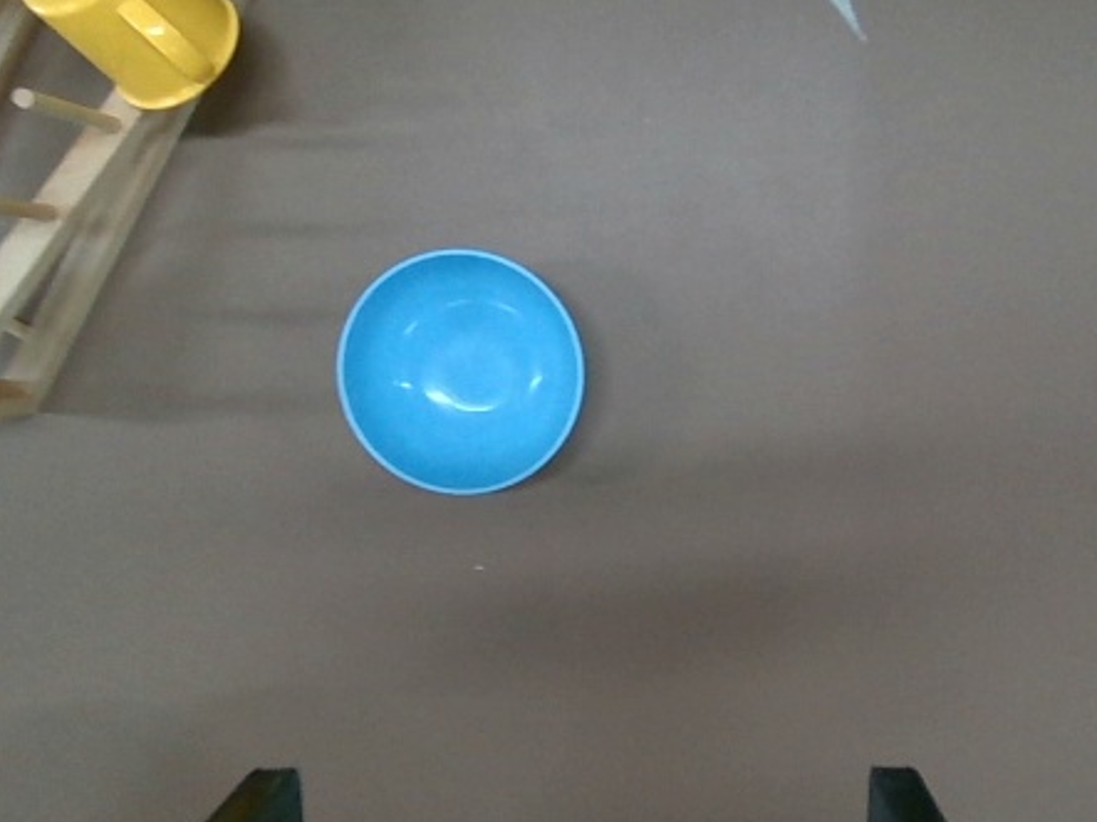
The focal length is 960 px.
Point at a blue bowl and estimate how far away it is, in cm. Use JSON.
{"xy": [459, 370], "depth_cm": 56.2}
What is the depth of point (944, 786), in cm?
61.1
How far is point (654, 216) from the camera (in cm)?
56.1
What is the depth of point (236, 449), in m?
0.58
